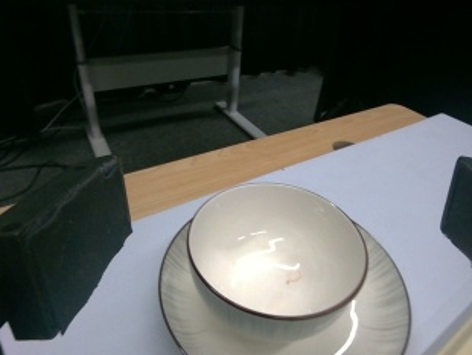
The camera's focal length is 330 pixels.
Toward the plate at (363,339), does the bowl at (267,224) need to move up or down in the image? down
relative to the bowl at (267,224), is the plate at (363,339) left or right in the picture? right
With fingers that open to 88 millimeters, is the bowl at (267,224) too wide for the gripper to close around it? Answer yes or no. yes
